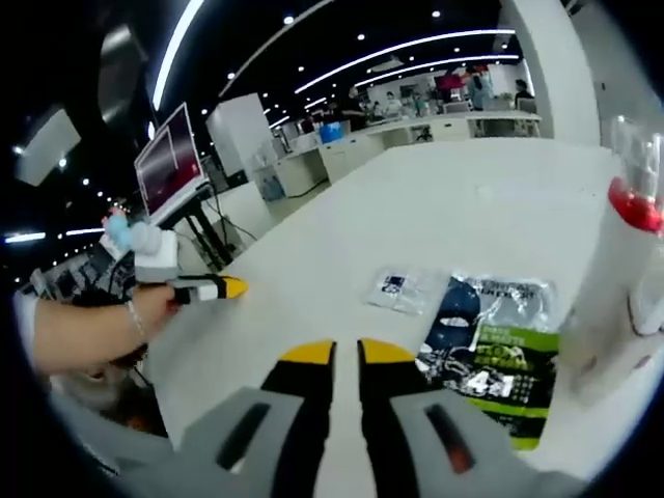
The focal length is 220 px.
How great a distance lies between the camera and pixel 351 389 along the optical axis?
0.479ft

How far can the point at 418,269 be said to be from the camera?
23.8 cm

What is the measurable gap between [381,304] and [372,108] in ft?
19.494

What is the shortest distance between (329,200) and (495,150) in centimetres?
54.1

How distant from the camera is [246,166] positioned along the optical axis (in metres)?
3.981

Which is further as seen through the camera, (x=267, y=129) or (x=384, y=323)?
(x=267, y=129)

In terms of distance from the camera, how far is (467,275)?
0.199 m

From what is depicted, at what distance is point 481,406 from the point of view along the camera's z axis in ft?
0.305

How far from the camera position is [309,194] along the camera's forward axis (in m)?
3.557

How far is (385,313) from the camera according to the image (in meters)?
0.203

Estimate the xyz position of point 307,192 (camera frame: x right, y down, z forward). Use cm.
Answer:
(-63.7, -89.7, 369.7)

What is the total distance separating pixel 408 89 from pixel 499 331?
19.040 feet

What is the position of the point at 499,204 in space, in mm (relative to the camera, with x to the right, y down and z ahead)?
(250, -62, 281)

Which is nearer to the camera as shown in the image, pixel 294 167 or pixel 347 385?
pixel 347 385

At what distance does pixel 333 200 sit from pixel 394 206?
0.662ft

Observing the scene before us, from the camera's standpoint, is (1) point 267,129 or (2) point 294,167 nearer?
(2) point 294,167

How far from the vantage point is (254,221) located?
1945 millimetres
